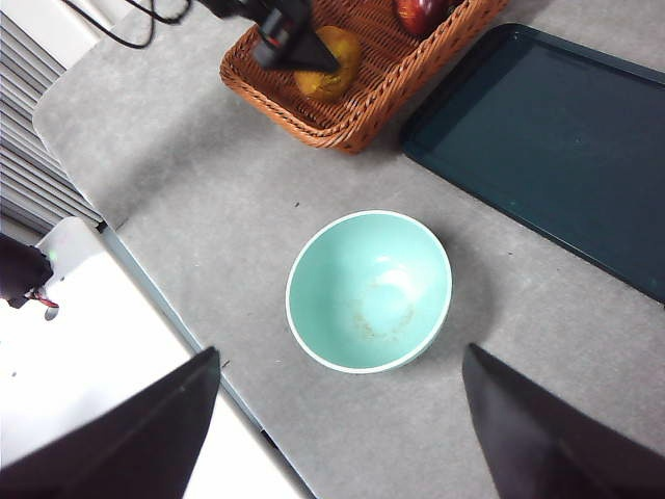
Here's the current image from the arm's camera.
In the image, the sideways direction away from the bowl near (369, 292) for the gripper is left.
The photo shows the bowl near (369, 292), relative to the plate near (551, 136), on the left.
Vertical direction in the photo, the golden oval fruit to the plate near (551, 136): down.
In image terms, the vertical direction the plate near (551, 136) must move to reach the bowl near (369, 292) is down.
